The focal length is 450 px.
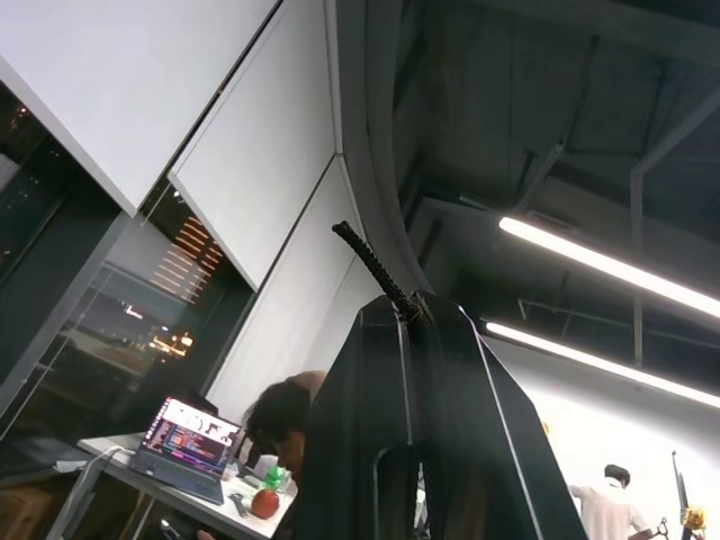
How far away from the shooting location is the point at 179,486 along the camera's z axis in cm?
126.3

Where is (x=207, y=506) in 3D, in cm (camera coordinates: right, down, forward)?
(-42.1, 65.1, 121.8)

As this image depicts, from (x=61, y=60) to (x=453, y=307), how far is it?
3.986 ft

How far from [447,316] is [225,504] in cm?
144.0

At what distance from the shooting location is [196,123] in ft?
4.866

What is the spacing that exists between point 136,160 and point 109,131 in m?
0.128

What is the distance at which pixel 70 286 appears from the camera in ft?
4.040

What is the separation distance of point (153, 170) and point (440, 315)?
1455 mm

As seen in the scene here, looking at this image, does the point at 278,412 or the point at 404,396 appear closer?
the point at 404,396

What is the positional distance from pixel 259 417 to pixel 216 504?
52.8 cm

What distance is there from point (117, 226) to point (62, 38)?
0.517 meters

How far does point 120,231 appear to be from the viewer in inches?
52.05

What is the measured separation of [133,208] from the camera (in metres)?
1.308

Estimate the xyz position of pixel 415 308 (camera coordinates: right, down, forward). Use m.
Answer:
(0.011, 0.007, 0.084)

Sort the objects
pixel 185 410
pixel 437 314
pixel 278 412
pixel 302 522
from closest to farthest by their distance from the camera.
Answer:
pixel 302 522 < pixel 437 314 < pixel 278 412 < pixel 185 410

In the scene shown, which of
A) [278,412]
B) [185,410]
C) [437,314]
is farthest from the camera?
[185,410]

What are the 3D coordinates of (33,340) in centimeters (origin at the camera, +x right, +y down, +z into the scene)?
(-88.1, 18.4, 118.5)

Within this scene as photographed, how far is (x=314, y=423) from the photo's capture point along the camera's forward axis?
0.066m

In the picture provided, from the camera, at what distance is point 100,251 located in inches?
50.44

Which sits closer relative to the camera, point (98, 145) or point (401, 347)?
point (401, 347)

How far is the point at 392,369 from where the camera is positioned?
0.236 ft

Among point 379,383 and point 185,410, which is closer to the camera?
point 379,383

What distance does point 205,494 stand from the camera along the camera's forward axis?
1282 millimetres
